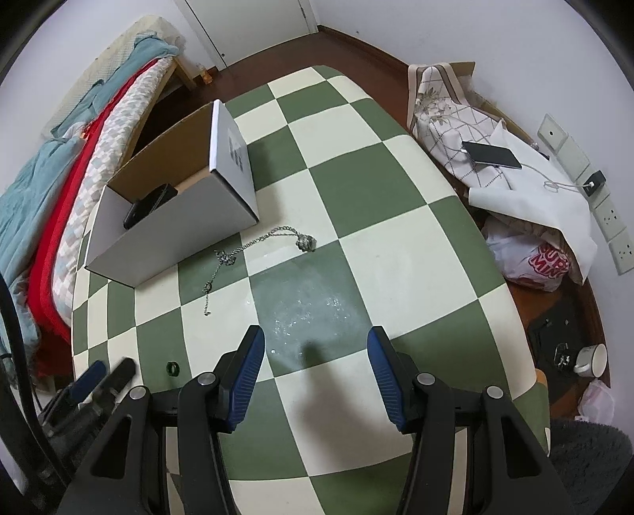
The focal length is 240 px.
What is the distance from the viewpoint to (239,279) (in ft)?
0.634

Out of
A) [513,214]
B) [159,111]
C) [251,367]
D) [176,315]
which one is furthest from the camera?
[159,111]

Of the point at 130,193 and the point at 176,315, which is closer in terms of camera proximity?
the point at 176,315

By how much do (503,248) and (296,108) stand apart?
542 mm

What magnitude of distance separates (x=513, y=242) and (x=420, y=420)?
1.910 ft

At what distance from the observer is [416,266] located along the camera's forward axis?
0.161 meters

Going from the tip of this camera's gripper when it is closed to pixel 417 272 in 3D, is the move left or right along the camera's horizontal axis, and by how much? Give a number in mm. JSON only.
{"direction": "right", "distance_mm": 70}

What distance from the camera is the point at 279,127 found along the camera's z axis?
0.248 m

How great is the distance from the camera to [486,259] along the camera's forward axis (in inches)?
5.85

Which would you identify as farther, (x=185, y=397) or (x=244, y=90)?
(x=244, y=90)

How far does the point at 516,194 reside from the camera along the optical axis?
13.79 inches

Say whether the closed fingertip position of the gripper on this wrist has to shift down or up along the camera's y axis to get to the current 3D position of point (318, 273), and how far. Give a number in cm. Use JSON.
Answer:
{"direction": "up", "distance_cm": 3.4}

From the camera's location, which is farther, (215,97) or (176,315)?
(215,97)

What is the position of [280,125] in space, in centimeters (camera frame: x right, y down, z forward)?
(-4.1, -16.8, 24.9)

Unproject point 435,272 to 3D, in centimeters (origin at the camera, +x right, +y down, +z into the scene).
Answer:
(8.4, 0.2, 15.6)

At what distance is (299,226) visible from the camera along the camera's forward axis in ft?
0.640

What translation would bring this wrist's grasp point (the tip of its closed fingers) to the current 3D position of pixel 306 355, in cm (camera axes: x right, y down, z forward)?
(-0.7, 2.3, 3.1)

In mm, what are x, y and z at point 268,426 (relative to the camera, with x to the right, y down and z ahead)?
(-34, 114, 148)

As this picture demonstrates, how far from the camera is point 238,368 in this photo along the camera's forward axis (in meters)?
0.086

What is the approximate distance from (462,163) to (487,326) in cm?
50.2

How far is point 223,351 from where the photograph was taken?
0.176 meters

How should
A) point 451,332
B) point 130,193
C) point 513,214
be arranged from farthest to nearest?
point 513,214
point 130,193
point 451,332

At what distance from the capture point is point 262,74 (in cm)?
121.4

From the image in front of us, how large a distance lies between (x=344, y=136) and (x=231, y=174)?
0.402 ft

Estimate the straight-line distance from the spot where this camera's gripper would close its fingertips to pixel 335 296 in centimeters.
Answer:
4.5

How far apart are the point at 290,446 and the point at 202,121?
306mm

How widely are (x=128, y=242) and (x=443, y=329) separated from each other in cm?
25.2
